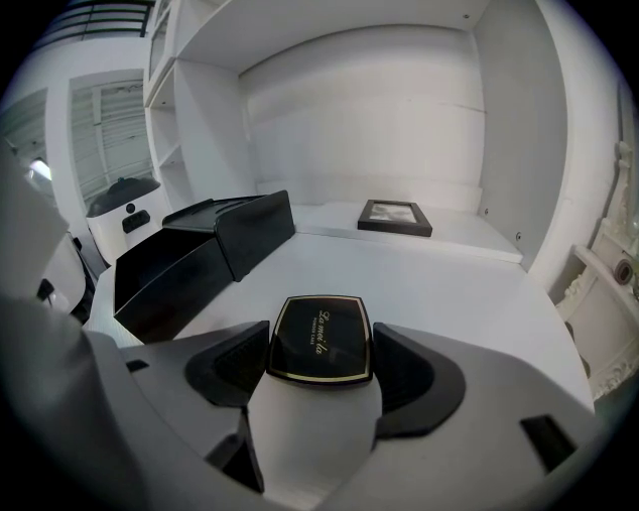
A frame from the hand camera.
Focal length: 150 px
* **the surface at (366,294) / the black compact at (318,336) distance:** 6.9 cm.
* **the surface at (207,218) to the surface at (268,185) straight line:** 34.5 cm.
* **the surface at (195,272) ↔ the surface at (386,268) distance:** 20.5 cm.
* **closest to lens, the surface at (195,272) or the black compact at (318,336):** The black compact at (318,336).
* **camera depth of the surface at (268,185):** 48.8 cm.
